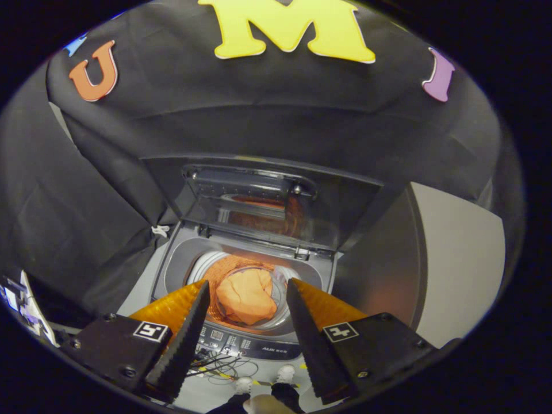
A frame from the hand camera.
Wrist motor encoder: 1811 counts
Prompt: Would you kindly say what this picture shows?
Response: It shows a wide-angle view of a gripper above an open washing machine containing orange-brown fabric, with black cloth and colourful letters behind it.

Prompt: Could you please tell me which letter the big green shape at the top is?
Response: It's yellow, not green, and it's an M.

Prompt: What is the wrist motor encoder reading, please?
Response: 1811 counts.

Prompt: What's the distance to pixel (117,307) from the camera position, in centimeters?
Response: 88.3 cm

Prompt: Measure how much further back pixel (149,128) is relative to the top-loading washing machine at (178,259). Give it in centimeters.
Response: 13.9 cm

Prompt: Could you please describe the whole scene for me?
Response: A gripper with two dark and orange fingers is held over an open top-loading washing machine with orange-brown fabric inside its drum. Black cloth covers the surroundings, with large colourful letters attached to it, and a grey and white boxy object stands to the right. Cables and a person's shoes can be seen near the bottom.

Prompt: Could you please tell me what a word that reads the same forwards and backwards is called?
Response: It is called a palindrome.

